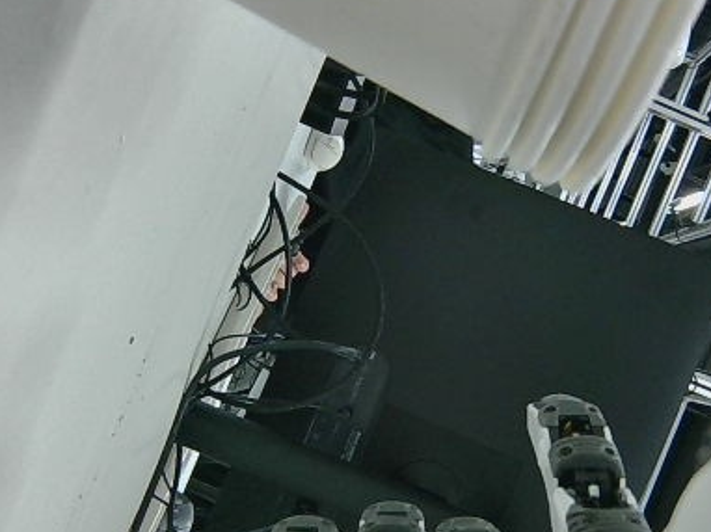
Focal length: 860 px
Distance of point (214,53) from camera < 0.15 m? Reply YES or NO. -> NO
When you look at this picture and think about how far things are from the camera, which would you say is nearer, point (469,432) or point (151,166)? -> point (151,166)
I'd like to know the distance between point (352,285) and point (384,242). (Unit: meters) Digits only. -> 0.043
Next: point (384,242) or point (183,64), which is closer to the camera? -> point (183,64)
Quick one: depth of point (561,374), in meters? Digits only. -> 0.666
